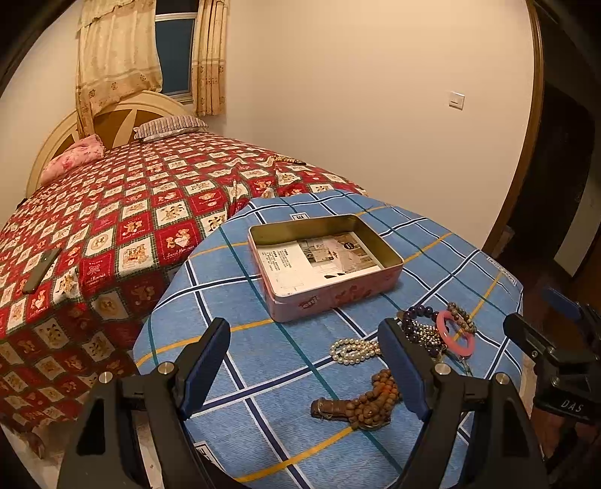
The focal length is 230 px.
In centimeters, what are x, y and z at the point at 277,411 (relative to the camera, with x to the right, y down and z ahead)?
(-2.4, 14.1, 18.0)

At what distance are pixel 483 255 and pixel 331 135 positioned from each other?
5.042 feet

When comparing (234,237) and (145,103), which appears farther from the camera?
(145,103)

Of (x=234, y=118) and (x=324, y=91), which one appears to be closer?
(x=324, y=91)

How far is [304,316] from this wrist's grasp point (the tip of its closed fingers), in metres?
0.156

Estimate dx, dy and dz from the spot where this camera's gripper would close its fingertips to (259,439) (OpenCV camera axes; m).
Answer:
(-0.038, 0.123, 0.024)

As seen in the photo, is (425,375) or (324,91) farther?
(324,91)

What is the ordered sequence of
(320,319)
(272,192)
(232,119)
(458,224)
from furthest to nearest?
(232,119)
(458,224)
(272,192)
(320,319)

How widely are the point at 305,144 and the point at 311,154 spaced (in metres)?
0.117

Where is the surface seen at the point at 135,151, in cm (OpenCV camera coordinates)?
(-110.2, -70.8, 110.3)

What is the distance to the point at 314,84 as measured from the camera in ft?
4.830

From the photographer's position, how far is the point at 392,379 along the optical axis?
0.200m

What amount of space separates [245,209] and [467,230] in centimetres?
128.8

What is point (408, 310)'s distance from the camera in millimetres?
285

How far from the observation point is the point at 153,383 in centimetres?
6.1

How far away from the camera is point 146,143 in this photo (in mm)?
1314

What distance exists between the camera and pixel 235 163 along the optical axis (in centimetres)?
77.1

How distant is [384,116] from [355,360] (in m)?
1.502

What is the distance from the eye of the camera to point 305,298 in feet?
0.856

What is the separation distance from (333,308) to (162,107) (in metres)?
2.231

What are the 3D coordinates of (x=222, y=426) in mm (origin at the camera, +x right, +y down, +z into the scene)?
(-72, 150, 159)

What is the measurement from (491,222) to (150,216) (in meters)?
1.520

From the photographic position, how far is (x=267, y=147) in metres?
2.256

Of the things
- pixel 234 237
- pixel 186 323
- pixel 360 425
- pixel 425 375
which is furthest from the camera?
pixel 234 237

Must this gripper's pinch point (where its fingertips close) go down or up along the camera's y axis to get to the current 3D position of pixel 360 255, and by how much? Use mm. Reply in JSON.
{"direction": "up", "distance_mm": 41}

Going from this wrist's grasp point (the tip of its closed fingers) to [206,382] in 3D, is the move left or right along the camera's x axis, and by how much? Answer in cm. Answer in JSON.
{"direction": "left", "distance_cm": 3.9}

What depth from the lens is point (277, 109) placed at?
190.3cm
